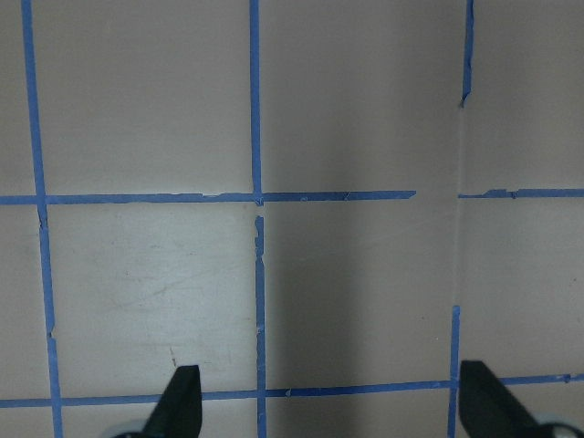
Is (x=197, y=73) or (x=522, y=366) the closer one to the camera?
(x=197, y=73)

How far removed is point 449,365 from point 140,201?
0.426m

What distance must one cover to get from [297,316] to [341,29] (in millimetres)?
335

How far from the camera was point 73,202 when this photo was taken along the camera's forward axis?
0.472 m

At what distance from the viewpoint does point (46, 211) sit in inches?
18.54

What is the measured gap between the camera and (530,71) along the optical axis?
0.494m

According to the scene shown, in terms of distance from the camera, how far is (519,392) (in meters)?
0.544

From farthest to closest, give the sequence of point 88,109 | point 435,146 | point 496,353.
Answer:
point 496,353
point 435,146
point 88,109

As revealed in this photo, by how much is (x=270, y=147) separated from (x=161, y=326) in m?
0.246

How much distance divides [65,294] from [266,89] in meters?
0.328

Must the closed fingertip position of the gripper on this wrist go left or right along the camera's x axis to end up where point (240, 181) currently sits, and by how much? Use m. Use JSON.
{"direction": "left", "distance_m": 0.076}

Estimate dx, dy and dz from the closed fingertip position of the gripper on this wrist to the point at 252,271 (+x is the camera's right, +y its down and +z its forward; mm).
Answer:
(-63, 4, 337)

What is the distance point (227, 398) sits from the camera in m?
0.514

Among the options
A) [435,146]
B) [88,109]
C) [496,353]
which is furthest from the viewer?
[496,353]

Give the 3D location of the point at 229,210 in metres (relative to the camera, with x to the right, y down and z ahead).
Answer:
(-0.077, -0.009, 0.487)

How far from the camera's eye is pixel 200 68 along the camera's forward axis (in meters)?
0.465

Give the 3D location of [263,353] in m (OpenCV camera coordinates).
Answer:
(-0.040, 0.164, 0.510)

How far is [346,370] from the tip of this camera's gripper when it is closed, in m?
0.387

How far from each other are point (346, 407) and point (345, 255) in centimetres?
19.4

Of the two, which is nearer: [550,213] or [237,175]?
[237,175]

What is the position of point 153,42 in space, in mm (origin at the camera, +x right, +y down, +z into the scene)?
(-155, -191, 458)

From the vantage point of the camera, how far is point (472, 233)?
20.18 inches

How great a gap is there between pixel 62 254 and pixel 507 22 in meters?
0.575

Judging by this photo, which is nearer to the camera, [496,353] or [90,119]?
[90,119]

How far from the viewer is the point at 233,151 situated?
1.570ft

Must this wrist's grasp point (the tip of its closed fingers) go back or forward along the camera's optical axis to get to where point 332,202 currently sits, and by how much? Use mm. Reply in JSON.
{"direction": "forward", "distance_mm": 334}

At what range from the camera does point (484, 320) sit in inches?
20.79
